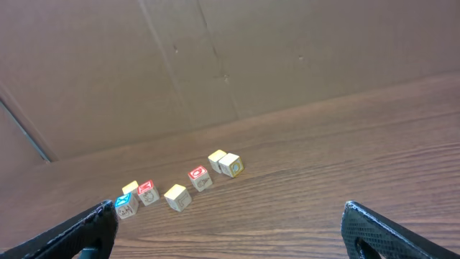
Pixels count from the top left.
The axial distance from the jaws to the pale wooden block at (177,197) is 23.3 cm.
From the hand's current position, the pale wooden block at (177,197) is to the left.
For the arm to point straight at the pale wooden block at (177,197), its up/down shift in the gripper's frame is 19.5 cm down.
